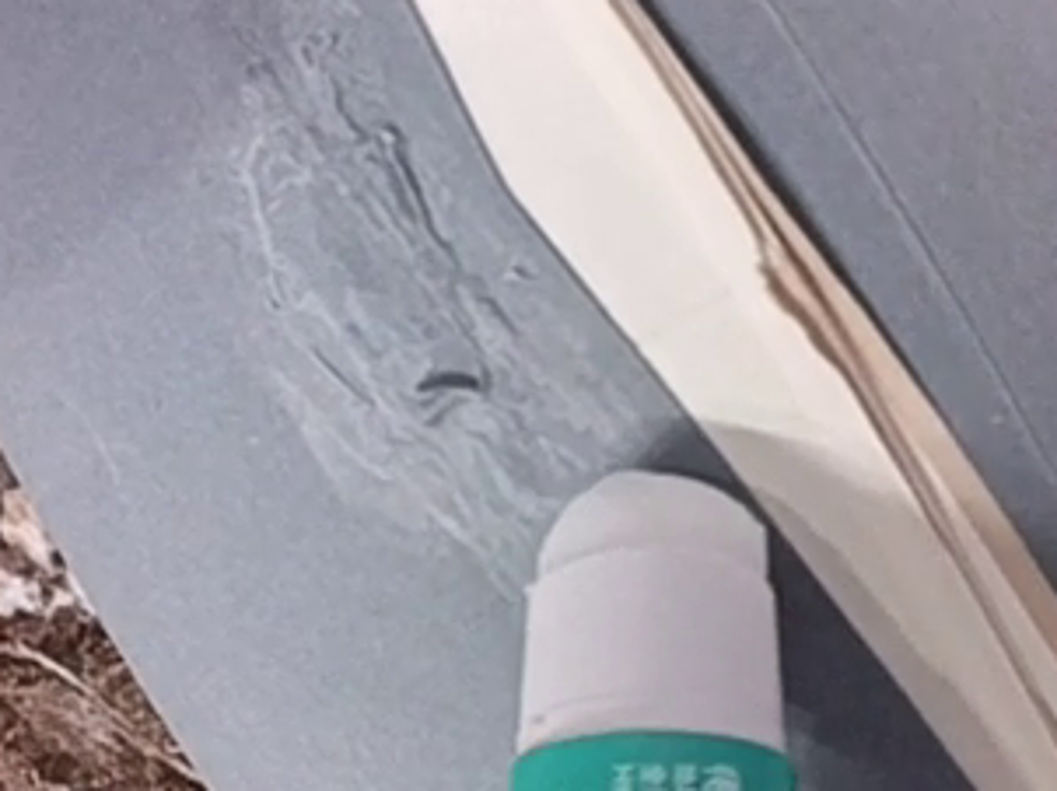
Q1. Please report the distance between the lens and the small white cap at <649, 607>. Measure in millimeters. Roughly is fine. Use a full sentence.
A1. The range from the camera to the small white cap at <649, 607> is 91 millimetres.

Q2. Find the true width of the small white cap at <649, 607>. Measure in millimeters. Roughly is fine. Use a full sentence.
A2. Side to side, the width of the small white cap at <649, 607> is about 19 millimetres.

